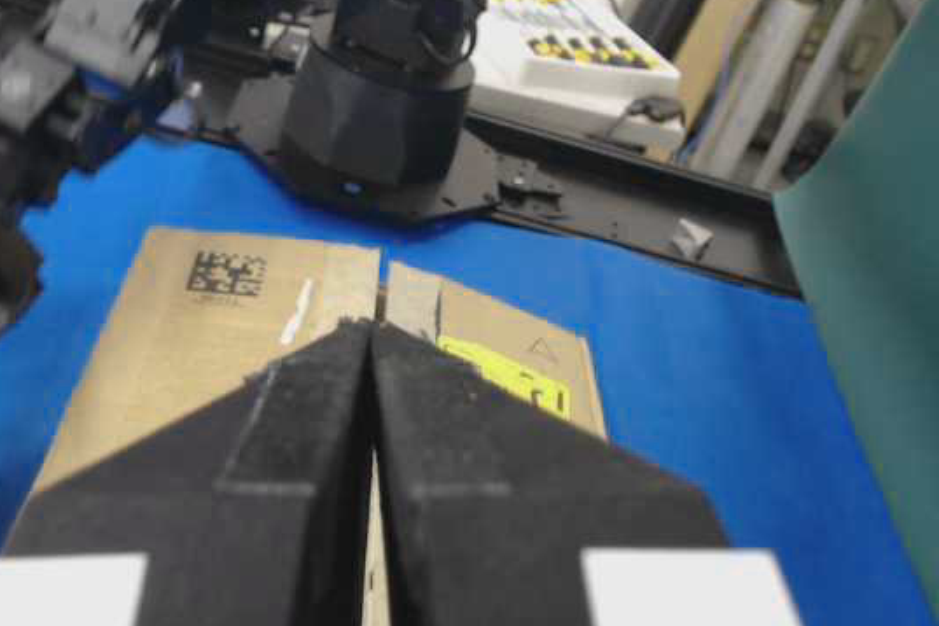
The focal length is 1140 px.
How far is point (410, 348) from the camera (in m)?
0.14
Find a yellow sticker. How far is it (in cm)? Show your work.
Location: (548, 392)
Edges: (438, 343), (570, 404)
Size in the image = √((570 − 438)² + (404 − 343)²) = 145 px
Actual size ≈ 6.3 cm
Depth = focal length × actual size / size in the image = 1140 × 6.3 / 145 = 49.5 cm
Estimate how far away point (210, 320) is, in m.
0.45
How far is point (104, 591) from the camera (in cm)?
8.2
